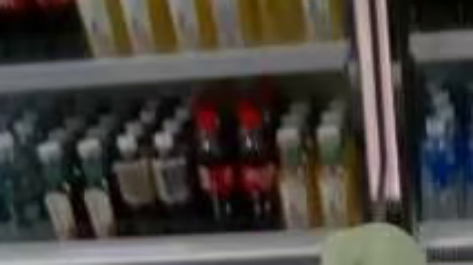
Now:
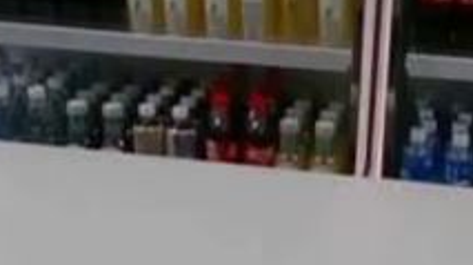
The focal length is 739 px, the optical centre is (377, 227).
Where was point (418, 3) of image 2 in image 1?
out of view
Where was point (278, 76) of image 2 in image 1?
[268, 83]
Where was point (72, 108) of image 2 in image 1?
[44, 153]
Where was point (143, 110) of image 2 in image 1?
[122, 144]
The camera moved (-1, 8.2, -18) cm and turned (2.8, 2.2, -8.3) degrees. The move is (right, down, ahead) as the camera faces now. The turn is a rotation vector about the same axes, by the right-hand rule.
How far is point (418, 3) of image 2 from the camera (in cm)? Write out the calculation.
Same point in image 1: out of view, so can't triangulate
Depth ~ 134.8 cm
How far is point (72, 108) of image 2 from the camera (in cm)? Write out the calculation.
Same point in image 1: (44, 153)
Lens distortion: small
With the camera's turn undone = (44, 153) rotated by (-2.8, -2.2, 8.3) degrees = (23, 138)
Parallax in x = 23 - 72 = -49 px
Pixels from centre = 23 - 377 = -354 px
Depth = (focal length * move right - pixels from centre * move ahead) / parallax = (739 * (-1) - (-354) * (-18)) / (-49) = (-739 - 6372) / (-49) = -7111 / (-49) = 145.1 cm
